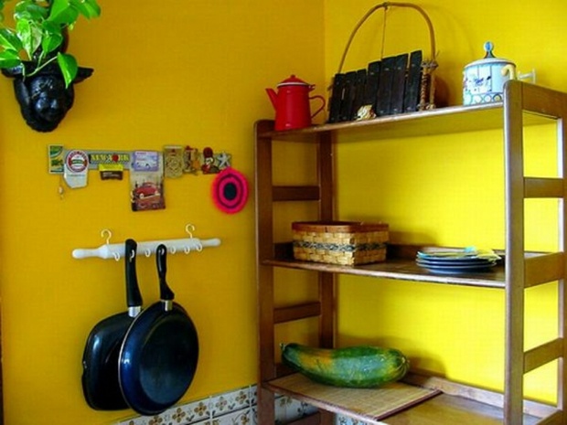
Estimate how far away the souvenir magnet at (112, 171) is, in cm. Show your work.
Endpoints: (98, 169), (124, 169)
Real size ≈ 7.3 cm
Size in the image = 124 - 98 = 26 px
Focal length ≈ 620 px
Distance from the camera = focal length × real size / size in the image = 620 × 7.3 / 26 = 174.1 cm
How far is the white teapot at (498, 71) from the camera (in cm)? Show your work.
Endpoints: (462, 73), (535, 73)
Real size ≈ 17.8 cm
Size in the image = 535 - 462 = 73 px
Distance from the camera = focal length × real size / size in the image = 620 × 17.8 / 73 = 151.2 cm
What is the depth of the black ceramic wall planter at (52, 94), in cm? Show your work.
Endpoints: (1, 70), (93, 70)
Real size ≈ 22.9 cm
Size in the image = 93 - 1 = 92 px
Distance from the camera = focal length × real size / size in the image = 620 × 22.9 / 92 = 154.3 cm
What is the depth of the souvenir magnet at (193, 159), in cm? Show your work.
Endpoints: (192, 147), (192, 174)
Real size ≈ 8.4 cm
Size in the image = 174 - 147 = 27 px
Distance from the camera = focal length × real size / size in the image = 620 × 8.4 / 27 = 192.9 cm
